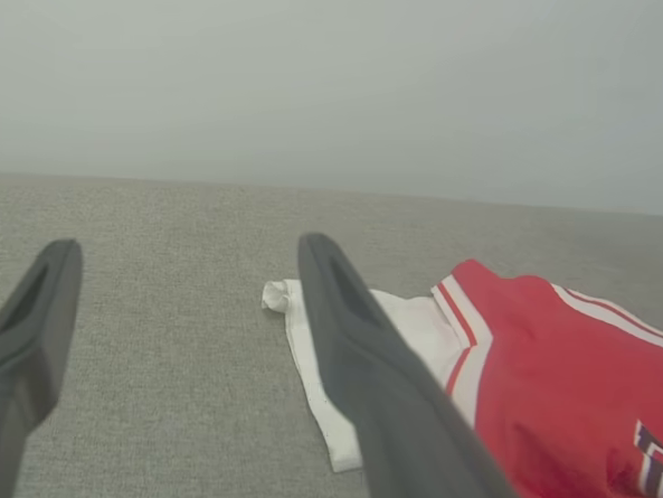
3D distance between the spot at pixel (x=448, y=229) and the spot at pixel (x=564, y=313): 6 in.
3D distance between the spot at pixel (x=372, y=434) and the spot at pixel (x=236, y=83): 22 in.
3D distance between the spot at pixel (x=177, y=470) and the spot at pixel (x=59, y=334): 7 in.
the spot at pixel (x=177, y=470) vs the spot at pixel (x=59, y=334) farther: The spot at pixel (x=177, y=470).
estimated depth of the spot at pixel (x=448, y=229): 18 in.
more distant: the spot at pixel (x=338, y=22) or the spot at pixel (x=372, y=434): The spot at pixel (x=338, y=22).
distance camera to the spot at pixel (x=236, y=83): 23 in.
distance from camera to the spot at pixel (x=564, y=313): 13 in.
